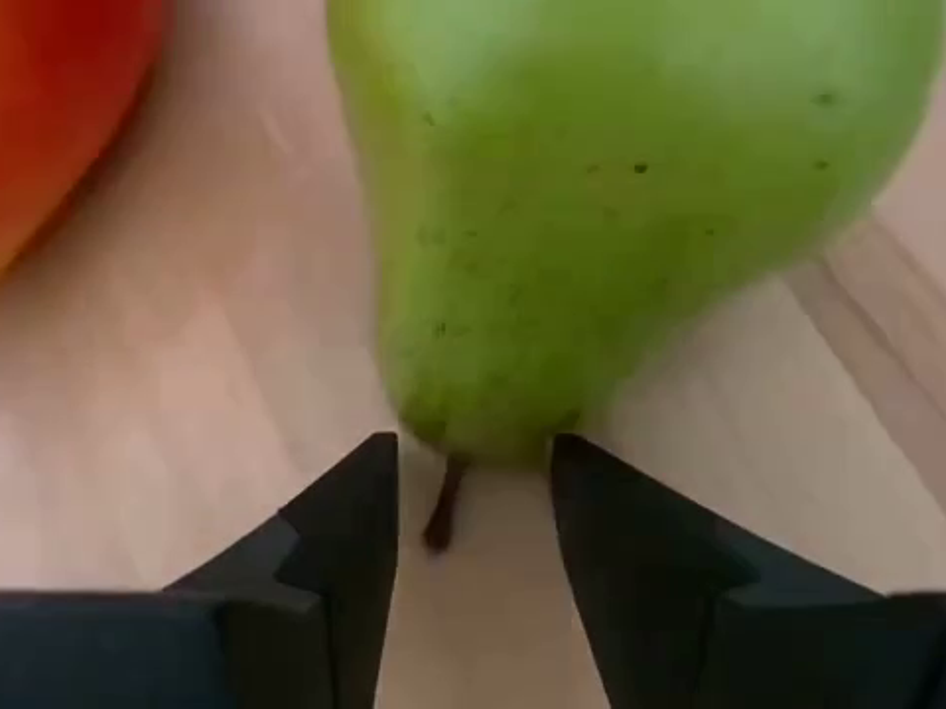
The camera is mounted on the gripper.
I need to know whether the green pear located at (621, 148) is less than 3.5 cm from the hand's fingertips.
no
